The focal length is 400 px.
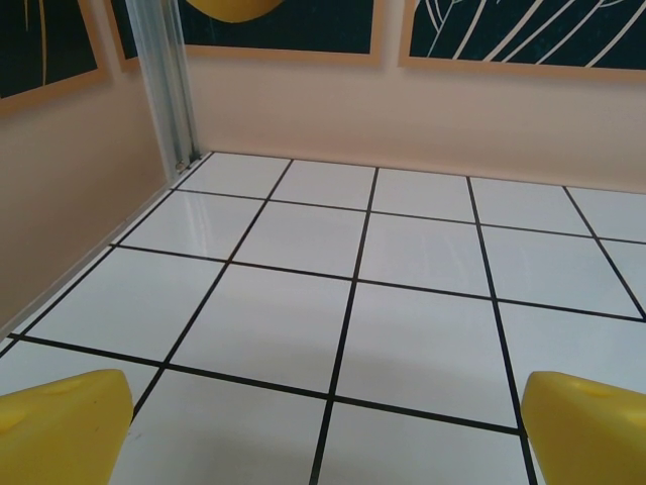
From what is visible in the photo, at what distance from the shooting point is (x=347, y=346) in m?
0.250

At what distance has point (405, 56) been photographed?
1.389 feet

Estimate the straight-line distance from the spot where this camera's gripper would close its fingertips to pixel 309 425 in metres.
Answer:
0.128

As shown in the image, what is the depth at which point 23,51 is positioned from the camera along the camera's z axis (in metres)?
0.310

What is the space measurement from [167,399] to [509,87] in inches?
16.85

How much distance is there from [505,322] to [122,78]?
0.432 metres

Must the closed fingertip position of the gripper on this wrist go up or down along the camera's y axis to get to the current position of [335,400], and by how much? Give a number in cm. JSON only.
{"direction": "down", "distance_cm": 5.1}

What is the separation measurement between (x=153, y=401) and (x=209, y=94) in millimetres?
388

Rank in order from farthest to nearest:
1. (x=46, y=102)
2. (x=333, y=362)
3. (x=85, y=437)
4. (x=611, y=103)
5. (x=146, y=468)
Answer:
(x=611, y=103) > (x=46, y=102) > (x=333, y=362) > (x=146, y=468) > (x=85, y=437)

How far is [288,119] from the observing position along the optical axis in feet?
1.599

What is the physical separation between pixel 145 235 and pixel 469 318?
0.271 metres

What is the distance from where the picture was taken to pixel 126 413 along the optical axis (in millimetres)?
93

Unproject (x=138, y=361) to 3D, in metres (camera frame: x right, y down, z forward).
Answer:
(-0.110, 0.070, 0.239)

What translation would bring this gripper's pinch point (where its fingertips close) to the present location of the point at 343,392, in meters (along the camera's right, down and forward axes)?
(0.011, 0.048, 0.129)

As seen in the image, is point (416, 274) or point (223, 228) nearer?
point (416, 274)

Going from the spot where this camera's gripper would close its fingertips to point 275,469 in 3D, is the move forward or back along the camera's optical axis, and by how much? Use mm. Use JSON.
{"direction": "forward", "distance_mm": 95}

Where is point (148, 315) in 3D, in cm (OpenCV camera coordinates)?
(-11.7, 4.8, 27.0)

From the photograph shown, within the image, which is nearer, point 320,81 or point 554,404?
point 554,404

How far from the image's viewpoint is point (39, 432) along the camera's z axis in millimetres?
66

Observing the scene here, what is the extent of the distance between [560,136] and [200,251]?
39.5 centimetres

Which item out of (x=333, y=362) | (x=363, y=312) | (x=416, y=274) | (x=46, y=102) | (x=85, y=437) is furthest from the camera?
(x=46, y=102)

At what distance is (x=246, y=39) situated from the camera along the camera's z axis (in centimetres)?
44.9

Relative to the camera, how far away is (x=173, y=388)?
0.224m

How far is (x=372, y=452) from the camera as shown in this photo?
196 millimetres

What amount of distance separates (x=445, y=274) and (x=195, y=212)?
23.3 centimetres

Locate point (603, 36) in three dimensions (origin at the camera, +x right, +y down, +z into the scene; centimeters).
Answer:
(27.0, -19.9, 37.9)

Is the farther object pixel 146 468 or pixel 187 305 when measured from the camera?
pixel 187 305
